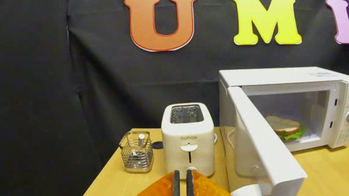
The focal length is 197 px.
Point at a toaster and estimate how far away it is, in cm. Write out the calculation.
Pixel: (188, 139)
Endpoints: (162, 139), (216, 139)
Size in the image = 216 − 162 = 54 px
Actual size ≈ 11.7 cm
Depth = focal length × actual size ÷ size in the image = 197 × 11.7 ÷ 54 = 42.7 cm
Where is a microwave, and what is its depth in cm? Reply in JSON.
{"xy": [315, 101], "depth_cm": 52.6}
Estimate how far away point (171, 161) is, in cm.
41.8
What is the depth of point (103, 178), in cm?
42.2
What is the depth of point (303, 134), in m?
0.505
